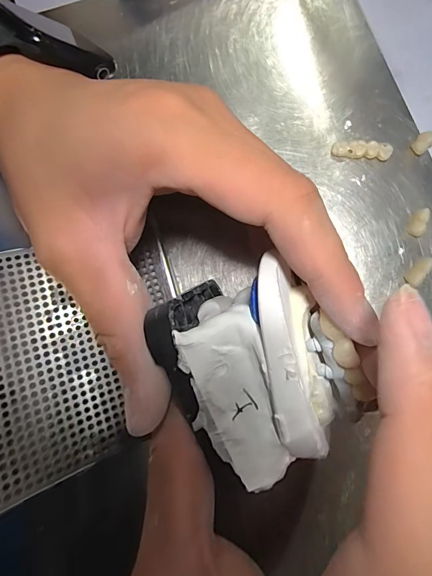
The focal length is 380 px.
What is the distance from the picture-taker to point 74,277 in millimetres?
129

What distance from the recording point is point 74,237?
125 millimetres

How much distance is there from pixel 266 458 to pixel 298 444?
0.013m

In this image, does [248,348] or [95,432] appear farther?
[95,432]

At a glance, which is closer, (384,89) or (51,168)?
(51,168)

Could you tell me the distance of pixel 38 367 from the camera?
182 mm

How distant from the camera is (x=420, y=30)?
18.7 cm

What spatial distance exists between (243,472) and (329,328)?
54mm

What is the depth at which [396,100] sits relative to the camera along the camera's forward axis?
0.611 feet

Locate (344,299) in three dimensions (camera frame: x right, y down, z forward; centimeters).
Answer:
(3.6, 0.3, 10.4)

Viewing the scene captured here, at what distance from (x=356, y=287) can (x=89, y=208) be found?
85mm

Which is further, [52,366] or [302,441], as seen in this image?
[52,366]

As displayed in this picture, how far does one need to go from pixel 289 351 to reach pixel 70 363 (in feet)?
0.372

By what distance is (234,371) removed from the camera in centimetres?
12.5

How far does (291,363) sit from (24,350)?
0.123 metres

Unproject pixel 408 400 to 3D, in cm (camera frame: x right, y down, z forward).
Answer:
(3.8, 2.1, 7.5)

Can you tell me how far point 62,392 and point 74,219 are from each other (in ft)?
0.295

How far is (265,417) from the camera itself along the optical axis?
4.97 inches

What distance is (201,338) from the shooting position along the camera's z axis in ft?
0.400

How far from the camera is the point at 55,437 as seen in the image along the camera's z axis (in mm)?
180

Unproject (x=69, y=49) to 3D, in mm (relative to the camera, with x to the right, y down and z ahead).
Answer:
(-58, -96, 142)
